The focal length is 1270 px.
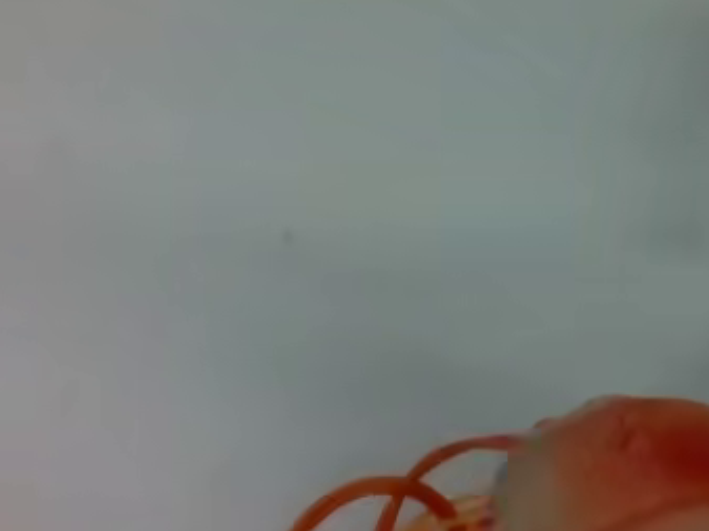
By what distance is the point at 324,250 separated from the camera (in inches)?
14.23

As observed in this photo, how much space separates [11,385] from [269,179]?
0.305 feet

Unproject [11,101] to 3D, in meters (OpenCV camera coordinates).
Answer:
(-0.107, -0.051, 0.409)

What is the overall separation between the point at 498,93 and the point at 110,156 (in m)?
0.12

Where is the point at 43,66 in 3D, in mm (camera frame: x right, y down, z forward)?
(-99, -64, 417)

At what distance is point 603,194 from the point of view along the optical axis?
362 millimetres

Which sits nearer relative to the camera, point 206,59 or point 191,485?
point 191,485

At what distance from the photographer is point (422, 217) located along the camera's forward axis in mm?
365

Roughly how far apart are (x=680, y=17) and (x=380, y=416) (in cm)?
16.7

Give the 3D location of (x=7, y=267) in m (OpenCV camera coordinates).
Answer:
(-0.098, 0.001, 0.370)

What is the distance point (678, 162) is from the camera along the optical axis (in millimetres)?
365

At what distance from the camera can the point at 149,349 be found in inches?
13.72

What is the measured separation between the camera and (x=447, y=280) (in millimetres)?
351

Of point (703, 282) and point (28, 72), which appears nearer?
point (703, 282)

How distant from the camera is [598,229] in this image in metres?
0.35

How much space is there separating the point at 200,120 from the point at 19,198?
58mm

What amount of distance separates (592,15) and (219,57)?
4.72 inches

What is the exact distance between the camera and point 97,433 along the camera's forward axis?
33.5cm

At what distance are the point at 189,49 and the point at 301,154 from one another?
0.06m

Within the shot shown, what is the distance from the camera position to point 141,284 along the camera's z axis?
362 millimetres
